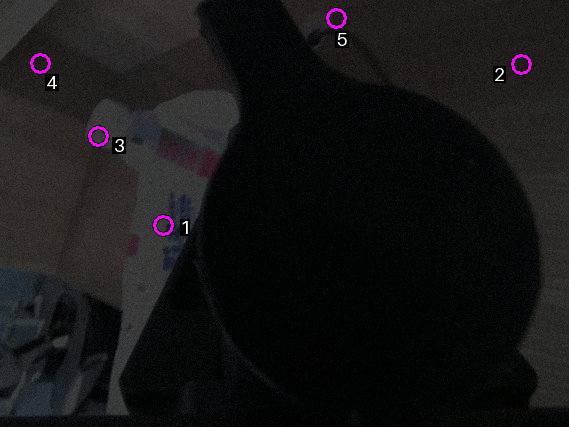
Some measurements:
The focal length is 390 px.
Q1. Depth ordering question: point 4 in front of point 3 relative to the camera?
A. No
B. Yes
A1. A.

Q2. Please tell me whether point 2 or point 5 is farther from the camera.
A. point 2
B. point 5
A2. B.

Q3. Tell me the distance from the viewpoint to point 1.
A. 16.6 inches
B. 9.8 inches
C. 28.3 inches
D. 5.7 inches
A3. A.

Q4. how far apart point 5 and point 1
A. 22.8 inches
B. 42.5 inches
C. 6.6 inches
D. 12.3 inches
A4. D.

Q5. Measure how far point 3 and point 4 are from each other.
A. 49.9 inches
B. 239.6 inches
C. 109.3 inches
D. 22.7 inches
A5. D.

